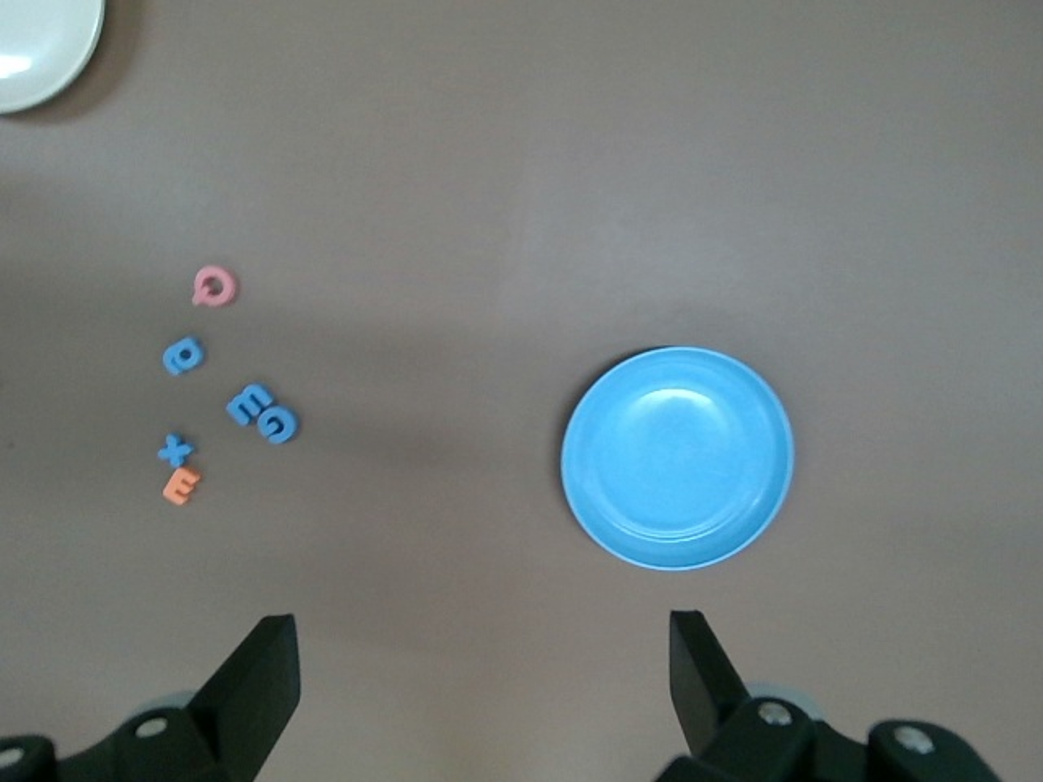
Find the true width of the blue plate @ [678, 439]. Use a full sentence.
The physical width of the blue plate @ [678, 439] comes out to 19.5 cm.

